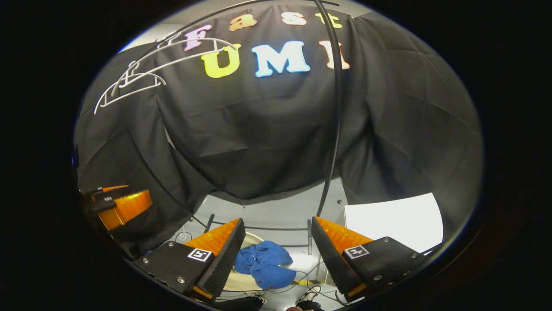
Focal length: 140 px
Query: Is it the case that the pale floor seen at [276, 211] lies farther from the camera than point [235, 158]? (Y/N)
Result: Y.
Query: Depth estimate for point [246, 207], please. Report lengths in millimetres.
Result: The estimated depth of point [246, 207] from the camera is 1138mm.
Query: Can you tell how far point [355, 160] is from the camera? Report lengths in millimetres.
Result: Along the camera's viewing axis, point [355, 160] is 981mm out.
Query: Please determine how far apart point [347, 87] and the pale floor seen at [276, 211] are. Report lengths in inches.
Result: In the real scene, point [347, 87] and the pale floor seen at [276, 211] are separated by 47.2in, point to point.
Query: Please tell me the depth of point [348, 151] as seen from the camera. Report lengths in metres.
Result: From the lens, point [348, 151] is about 1.008m away.
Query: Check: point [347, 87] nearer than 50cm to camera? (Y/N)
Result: N.
